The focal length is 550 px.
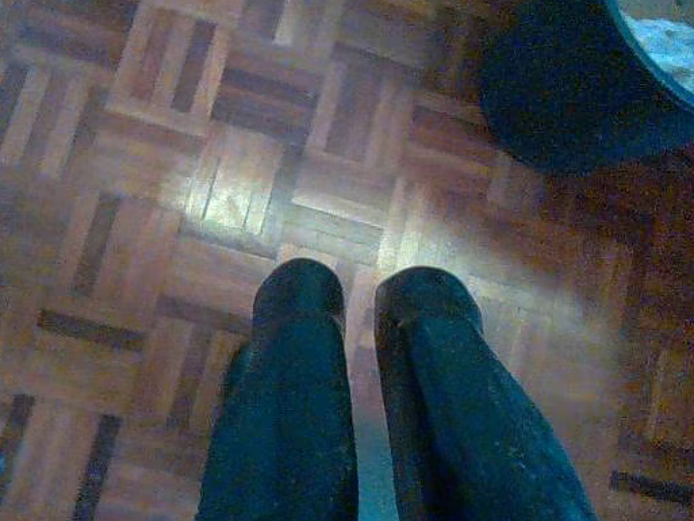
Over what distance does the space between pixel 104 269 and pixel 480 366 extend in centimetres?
62.2

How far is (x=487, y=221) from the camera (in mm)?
723

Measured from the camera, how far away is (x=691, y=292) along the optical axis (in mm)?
789

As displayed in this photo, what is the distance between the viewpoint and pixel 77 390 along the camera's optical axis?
1.932ft

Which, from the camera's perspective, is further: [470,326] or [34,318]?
[34,318]

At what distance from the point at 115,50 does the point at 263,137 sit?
0.674ft

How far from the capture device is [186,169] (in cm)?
64.1

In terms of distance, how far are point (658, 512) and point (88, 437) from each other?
2.362 feet

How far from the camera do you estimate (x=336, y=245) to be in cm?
66.9

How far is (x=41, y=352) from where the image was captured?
1.919ft

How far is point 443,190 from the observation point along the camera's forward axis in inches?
28.07

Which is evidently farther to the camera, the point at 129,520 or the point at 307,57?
the point at 307,57

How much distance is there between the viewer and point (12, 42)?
0.618 metres

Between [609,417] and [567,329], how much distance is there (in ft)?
0.420

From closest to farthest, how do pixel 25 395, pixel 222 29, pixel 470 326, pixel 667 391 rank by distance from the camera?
pixel 470 326 < pixel 25 395 < pixel 222 29 < pixel 667 391

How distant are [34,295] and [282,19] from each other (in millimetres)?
449

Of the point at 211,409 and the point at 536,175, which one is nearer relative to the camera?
the point at 211,409

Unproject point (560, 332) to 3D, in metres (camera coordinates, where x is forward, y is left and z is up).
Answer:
(0.729, -0.279, -0.094)

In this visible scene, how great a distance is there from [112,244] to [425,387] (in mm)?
625

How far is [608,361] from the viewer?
29.26 inches

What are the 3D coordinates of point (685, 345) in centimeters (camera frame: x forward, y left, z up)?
(77.6, -46.6, -11.8)

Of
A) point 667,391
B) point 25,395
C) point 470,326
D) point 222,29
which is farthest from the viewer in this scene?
point 667,391

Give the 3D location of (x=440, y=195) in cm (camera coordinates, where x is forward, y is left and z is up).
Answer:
(71.1, -11.8, 8.3)
